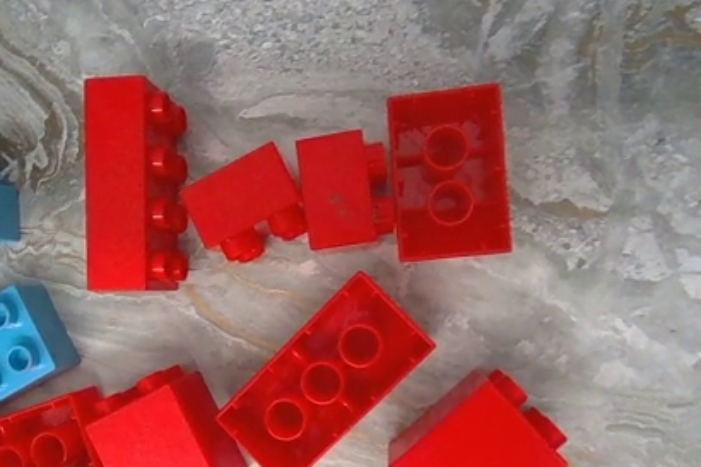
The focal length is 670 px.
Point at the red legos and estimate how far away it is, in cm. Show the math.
Location: (323, 378)
Opposite edges: (250, 455), (399, 307)
Span in the image = √((399 − 250)² + (455 − 307)²) = 210 px
Physical span ≈ 6.4 cm
Distance = focal length × physical span ÷ span in the image = 670 × 6.4 ÷ 210 = 20.4 cm
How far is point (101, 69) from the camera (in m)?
0.230
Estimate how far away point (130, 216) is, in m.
0.198
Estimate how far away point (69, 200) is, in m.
0.235
